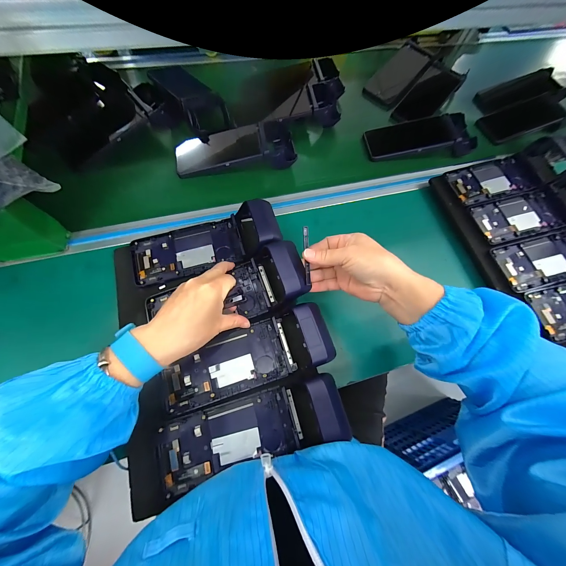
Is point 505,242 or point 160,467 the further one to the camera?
point 505,242

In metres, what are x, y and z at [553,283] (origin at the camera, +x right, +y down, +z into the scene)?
(0.432, 0.001, 0.381)

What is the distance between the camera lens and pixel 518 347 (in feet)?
0.669

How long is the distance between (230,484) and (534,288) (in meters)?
0.505

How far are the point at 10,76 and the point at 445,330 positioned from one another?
65.6 cm

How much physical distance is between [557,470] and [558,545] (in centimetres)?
5.1

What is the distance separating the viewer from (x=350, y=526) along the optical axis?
15.8 centimetres

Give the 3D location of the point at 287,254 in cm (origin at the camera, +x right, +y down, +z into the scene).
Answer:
(0.5, -3.7, 30.9)

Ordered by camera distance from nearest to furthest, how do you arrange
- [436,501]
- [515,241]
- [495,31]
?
1. [436,501]
2. [515,241]
3. [495,31]

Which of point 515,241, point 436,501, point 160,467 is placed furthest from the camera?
point 515,241

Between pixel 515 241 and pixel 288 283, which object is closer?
pixel 288 283

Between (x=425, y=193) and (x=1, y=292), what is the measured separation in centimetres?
72.5

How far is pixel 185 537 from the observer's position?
0.192m

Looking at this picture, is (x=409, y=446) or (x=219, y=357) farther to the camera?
(x=409, y=446)

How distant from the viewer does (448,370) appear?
232 mm

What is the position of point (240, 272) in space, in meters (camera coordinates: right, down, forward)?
(-0.062, -0.015, 0.350)

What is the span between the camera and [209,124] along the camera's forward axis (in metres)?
0.489

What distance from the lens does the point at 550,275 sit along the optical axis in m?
0.384

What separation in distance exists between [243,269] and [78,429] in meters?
0.235

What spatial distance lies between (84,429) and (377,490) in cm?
23.9

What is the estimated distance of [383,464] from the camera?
0.678ft

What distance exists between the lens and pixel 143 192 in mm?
448

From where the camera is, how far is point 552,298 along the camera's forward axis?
374 millimetres
